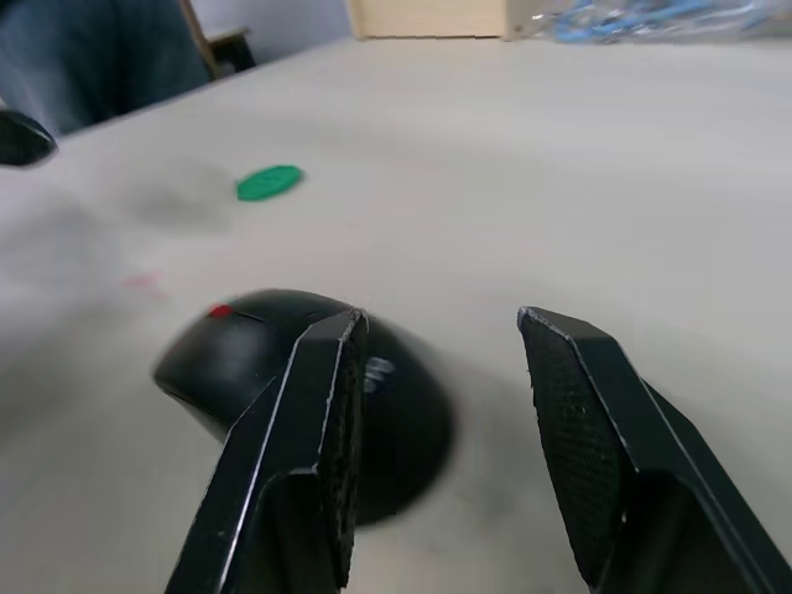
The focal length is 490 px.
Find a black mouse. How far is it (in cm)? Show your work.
Pixel: (26, 142)
Edge pixels: (28, 116), (28, 165)
Size in the image = 165 − 116 = 49 px
Physical size ≈ 2.5 cm
Distance from the camera = focal length × physical size ÷ size in the image = 490 × 2.5 ÷ 49 = 25.0 cm
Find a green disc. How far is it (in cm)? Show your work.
Pixel: (267, 182)
Edge pixels: (237, 193), (301, 170)
Size in the image = √((301 − 237)² + (193 − 170)²) = 68 px
Physical size ≈ 5.0 cm
Distance from the camera = focal length × physical size ÷ size in the image = 490 × 5.0 ÷ 68 = 36.0 cm
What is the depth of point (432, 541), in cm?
11.6
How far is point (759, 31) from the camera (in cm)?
40.5
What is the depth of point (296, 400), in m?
0.07
